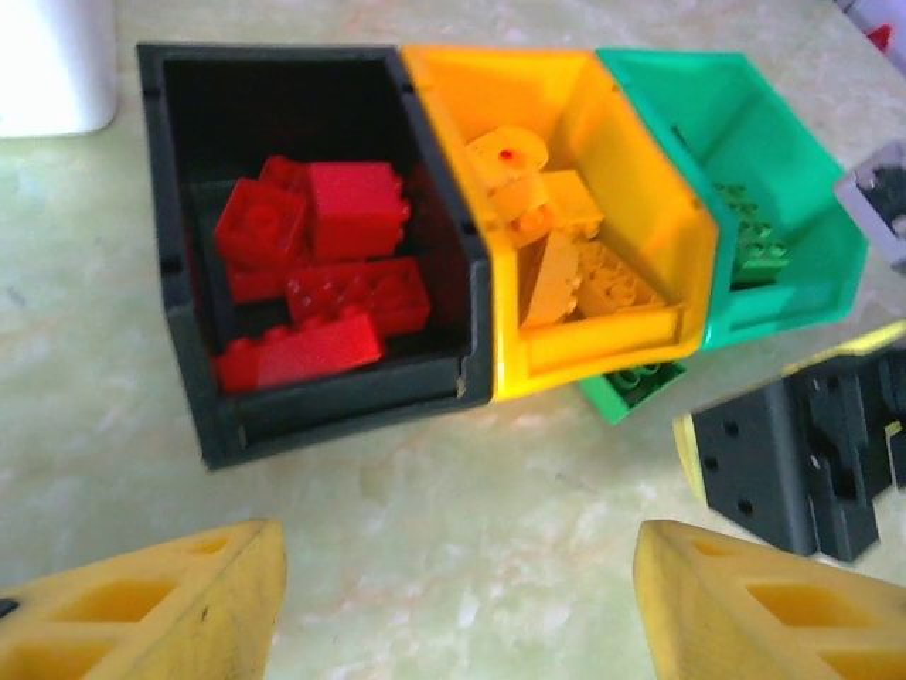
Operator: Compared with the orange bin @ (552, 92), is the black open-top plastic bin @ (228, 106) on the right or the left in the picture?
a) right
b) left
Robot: b) left
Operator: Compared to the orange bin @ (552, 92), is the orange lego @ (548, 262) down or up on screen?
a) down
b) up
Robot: a) down
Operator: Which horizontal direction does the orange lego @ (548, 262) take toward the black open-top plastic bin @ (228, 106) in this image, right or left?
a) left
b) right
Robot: a) left
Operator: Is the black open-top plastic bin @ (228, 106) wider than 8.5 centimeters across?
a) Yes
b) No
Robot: a) Yes
